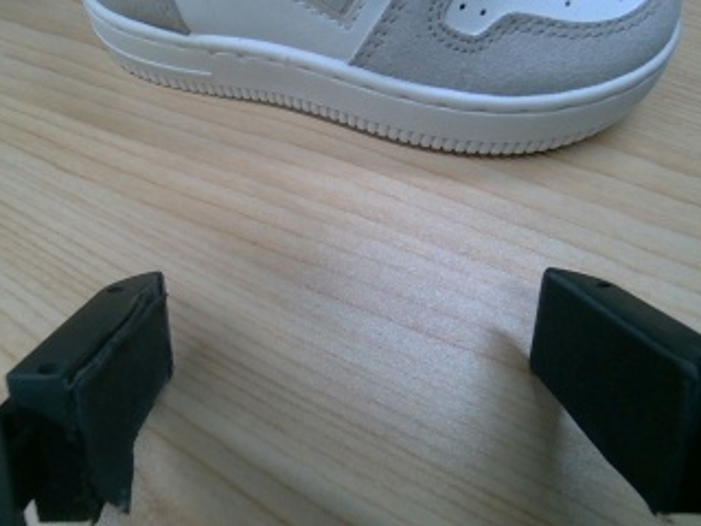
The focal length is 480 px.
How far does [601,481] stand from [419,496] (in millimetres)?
37

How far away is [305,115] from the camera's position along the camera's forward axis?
142 millimetres

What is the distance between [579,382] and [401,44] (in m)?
0.083

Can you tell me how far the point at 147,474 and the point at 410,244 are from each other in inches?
3.11

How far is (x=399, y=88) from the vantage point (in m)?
0.121

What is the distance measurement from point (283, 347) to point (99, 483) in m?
0.051

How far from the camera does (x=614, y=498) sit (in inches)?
3.83

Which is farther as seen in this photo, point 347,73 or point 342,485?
point 347,73

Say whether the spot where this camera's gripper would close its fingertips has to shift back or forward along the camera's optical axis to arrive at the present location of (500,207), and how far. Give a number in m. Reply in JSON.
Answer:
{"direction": "forward", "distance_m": 0.018}

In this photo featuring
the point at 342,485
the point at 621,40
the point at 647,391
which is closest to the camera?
the point at 647,391

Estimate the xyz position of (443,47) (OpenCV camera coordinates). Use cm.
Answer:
(2.2, -5.1, 11.4)

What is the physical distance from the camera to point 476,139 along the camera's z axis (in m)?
0.129

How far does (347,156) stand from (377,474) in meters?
0.083

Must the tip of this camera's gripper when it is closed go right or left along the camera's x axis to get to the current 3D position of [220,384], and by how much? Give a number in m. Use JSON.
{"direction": "left", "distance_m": 0.028}

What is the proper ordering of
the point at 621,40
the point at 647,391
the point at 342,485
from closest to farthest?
1. the point at 647,391
2. the point at 342,485
3. the point at 621,40

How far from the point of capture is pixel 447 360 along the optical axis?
0.108 metres

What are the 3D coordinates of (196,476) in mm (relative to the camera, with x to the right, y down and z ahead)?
(-31, 42, 92)

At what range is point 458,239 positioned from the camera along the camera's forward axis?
4.90 inches

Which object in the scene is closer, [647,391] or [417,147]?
[647,391]

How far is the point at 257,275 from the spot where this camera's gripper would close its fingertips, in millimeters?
23

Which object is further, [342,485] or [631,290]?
[631,290]

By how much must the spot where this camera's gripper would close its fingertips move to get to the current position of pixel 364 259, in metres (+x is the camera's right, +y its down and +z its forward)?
(0.004, -0.009, 0.007)

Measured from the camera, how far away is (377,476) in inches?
3.74

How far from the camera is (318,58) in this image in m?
0.122

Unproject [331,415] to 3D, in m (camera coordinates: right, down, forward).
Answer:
(-0.004, 0.032, 0.100)

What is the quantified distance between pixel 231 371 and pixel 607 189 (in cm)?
11.2

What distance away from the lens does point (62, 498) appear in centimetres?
5.9
